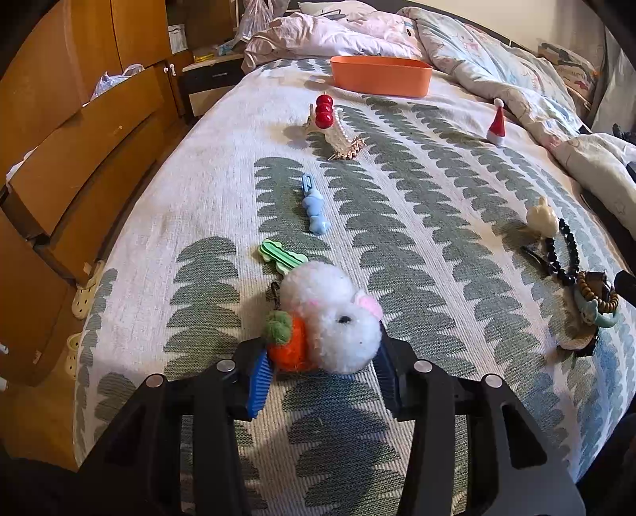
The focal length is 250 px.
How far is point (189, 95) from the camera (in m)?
1.13
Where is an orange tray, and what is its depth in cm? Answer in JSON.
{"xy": [381, 75], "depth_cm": 34.0}
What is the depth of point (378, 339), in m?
0.09
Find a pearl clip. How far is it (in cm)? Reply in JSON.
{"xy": [342, 134], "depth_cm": 22.6}
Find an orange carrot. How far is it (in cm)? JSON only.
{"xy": [289, 345], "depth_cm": 8.8}
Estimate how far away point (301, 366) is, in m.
0.09
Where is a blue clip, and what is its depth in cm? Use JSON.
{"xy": [315, 210], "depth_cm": 17.3}
